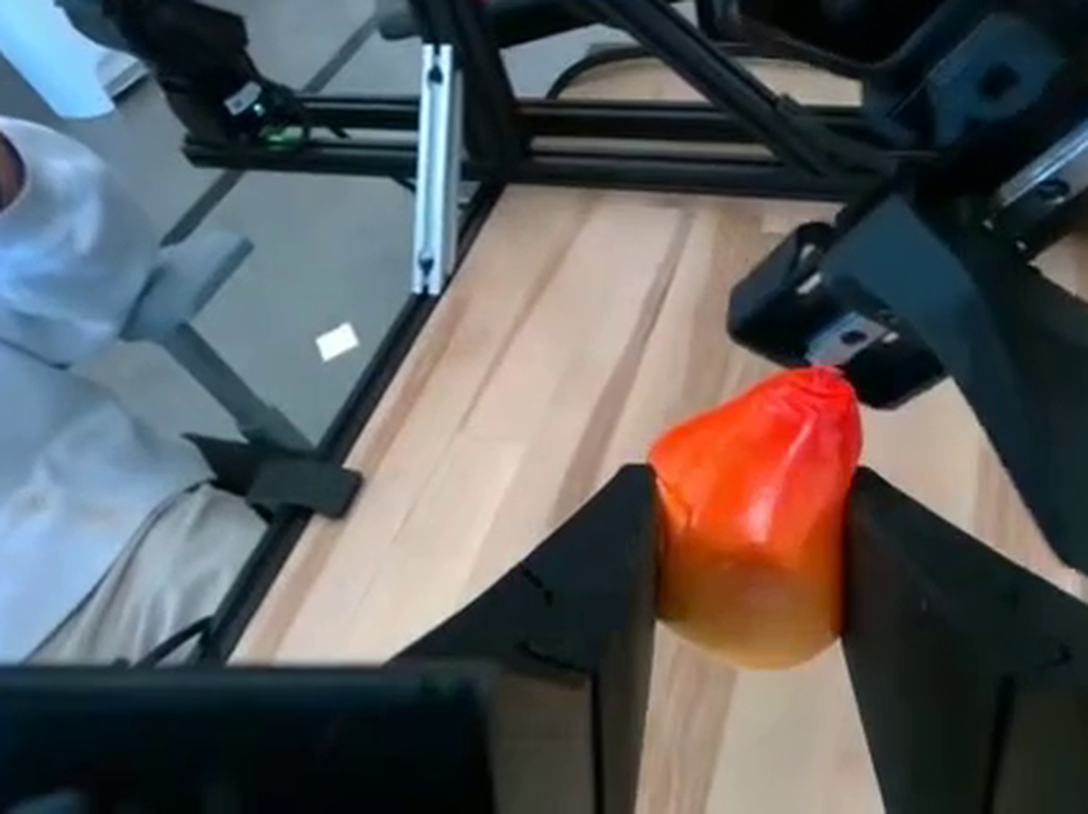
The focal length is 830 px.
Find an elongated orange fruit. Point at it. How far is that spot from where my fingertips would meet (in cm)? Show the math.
Where the fingertips would meet: at (749, 500), depth ≈ 10.9 cm
Elongated orange fruit: at (754, 465), depth ≈ 9.4 cm
Forward = object depth − fingertip depth = 9.4 − 10.9 = -1.5 cm
Right of the fingertips ≈ -0.1 cm
Down from the fingertips ≈ -0.7 cm
Total distance = √(forward² + right² + down²) = √((-1.5)² + (-0.1)² + (-0.7)²) = 1.7 cm
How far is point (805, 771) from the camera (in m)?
0.312
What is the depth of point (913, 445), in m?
0.394
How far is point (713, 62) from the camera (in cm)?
46.8
